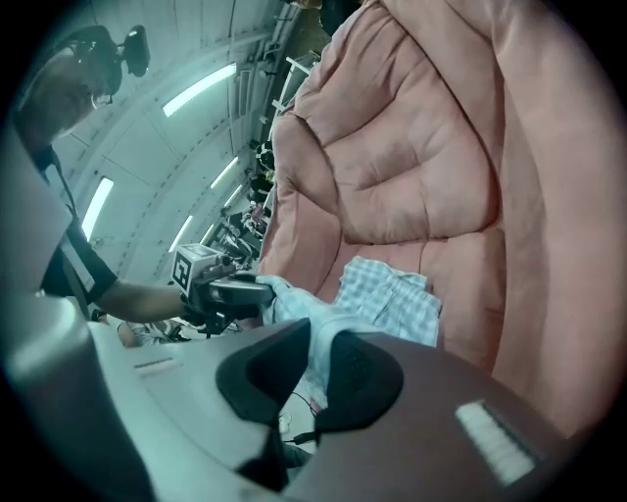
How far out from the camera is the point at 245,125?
331.4 cm

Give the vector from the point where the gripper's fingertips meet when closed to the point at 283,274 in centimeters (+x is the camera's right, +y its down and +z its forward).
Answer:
(-7.9, 1.8, 25.3)

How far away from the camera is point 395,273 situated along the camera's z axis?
0.933ft

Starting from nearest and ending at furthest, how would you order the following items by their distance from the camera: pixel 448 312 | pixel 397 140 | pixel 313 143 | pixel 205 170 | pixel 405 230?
1. pixel 448 312
2. pixel 397 140
3. pixel 405 230
4. pixel 313 143
5. pixel 205 170

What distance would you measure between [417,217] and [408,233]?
0.05 metres

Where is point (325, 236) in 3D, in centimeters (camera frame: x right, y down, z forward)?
(2.2, -2.5, 40.6)

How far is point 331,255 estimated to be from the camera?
0.42 metres

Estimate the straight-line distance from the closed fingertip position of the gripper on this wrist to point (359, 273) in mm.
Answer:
249

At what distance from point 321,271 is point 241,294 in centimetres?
24.4

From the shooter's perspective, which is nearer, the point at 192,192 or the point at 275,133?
the point at 275,133

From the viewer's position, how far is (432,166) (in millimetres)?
224

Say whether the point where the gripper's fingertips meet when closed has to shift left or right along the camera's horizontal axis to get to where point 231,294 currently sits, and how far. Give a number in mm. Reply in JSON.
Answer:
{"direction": "left", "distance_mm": 119}

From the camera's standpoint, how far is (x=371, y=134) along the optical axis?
29.9 centimetres

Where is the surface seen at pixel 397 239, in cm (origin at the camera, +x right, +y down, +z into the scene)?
(20.2, -1.5, 34.9)

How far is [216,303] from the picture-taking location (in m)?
0.20

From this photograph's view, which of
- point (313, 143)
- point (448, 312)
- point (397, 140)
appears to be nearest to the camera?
point (448, 312)

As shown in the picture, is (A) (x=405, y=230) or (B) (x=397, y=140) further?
(A) (x=405, y=230)

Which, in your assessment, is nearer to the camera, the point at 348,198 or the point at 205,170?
the point at 348,198

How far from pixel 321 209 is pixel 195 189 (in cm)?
495.3

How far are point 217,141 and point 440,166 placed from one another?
4604mm

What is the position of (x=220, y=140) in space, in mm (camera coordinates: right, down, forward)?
(-2531, -2741, 2949)

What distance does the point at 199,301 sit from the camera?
0.629 ft

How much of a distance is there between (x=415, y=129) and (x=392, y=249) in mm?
274

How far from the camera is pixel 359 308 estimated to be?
29.8 cm

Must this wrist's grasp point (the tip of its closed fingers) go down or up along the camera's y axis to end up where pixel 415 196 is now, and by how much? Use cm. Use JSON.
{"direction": "up", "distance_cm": 16.1}

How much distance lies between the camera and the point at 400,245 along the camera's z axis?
346 mm

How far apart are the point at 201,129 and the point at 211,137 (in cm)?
37.3
